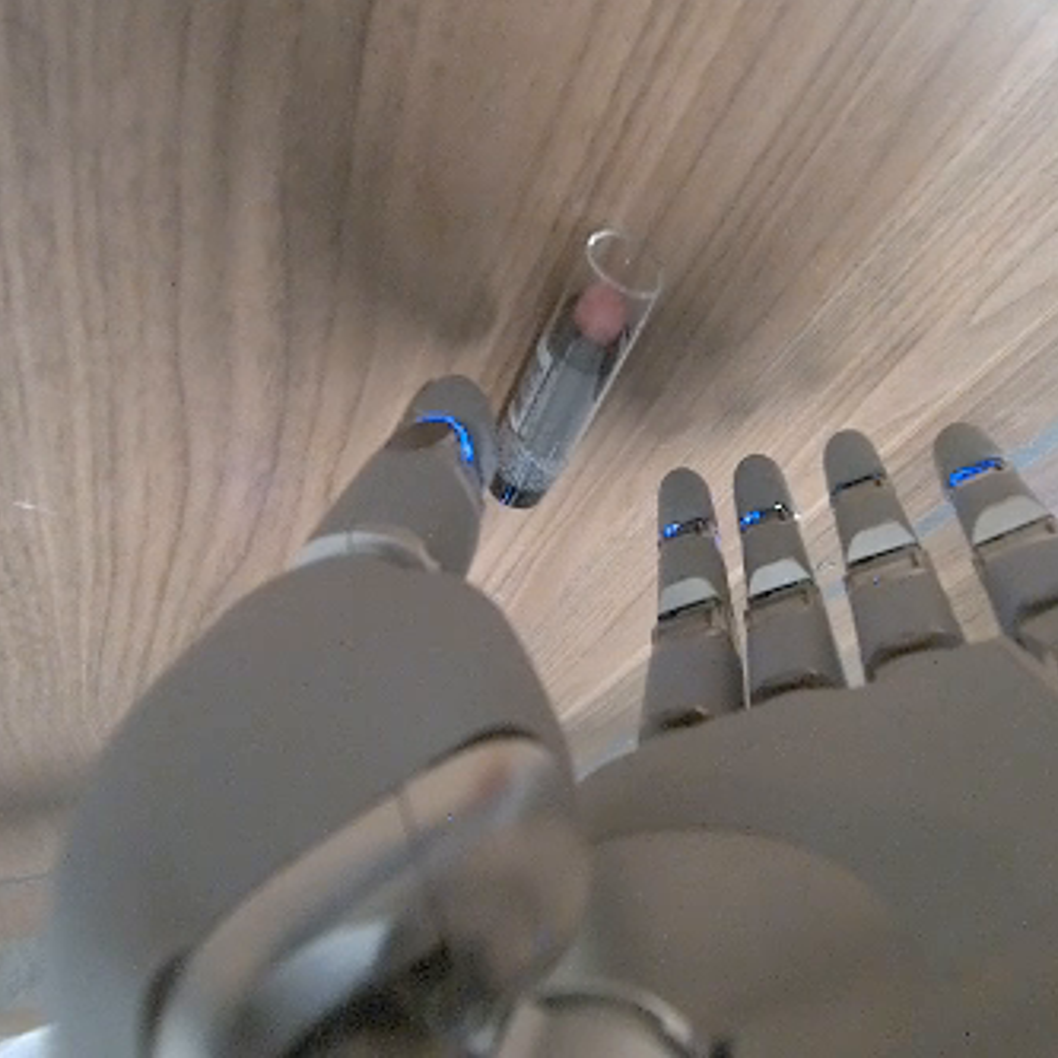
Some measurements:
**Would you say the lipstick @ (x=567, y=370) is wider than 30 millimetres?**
No.

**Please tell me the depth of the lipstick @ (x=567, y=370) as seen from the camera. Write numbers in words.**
One hundred sixty-two millimetres.

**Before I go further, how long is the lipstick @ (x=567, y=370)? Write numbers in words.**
Seventy-two millimetres.

